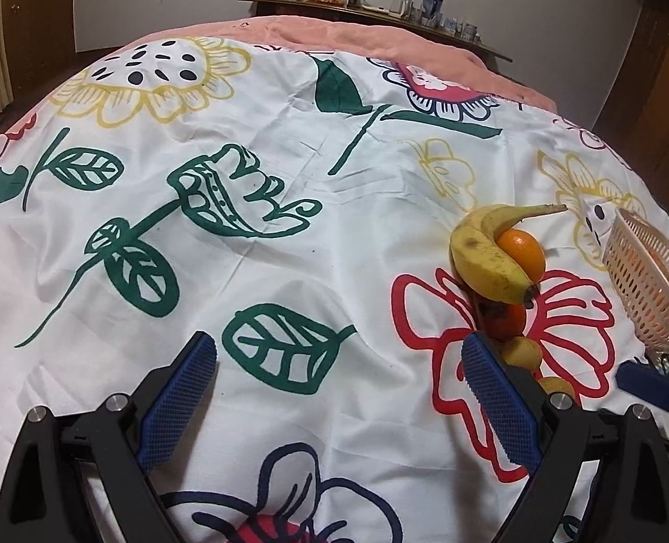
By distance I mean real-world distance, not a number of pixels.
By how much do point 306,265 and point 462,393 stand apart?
0.364 feet

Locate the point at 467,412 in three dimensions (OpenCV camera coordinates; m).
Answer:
(0.064, 0.070, 0.138)

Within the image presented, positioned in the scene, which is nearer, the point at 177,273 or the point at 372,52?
the point at 177,273

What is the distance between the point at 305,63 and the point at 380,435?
1.328 ft

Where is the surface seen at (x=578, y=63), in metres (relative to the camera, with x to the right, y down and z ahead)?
(2.270, -1.855, 1.857)

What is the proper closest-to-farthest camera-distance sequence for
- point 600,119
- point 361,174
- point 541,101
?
point 361,174, point 541,101, point 600,119

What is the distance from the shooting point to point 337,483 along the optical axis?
0.117 metres

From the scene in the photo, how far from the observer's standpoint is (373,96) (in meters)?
0.370

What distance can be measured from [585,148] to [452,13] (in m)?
2.449

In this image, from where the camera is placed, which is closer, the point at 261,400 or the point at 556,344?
the point at 261,400

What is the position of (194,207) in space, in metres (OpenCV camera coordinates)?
(-0.080, -0.036, 0.169)

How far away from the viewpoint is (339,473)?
0.120 metres

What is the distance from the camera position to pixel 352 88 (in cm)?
36.5

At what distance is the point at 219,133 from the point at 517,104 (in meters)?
0.581

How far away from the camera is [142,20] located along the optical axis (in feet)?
6.239

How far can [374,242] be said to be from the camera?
0.193 meters

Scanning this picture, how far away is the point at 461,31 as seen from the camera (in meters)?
1.920

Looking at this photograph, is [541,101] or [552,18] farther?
[552,18]

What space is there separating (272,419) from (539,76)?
3255mm

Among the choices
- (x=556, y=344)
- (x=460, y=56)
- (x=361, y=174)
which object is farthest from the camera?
(x=460, y=56)

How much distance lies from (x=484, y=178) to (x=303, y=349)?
0.738 feet

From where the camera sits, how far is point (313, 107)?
1.104ft

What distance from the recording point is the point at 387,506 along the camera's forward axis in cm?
10.5
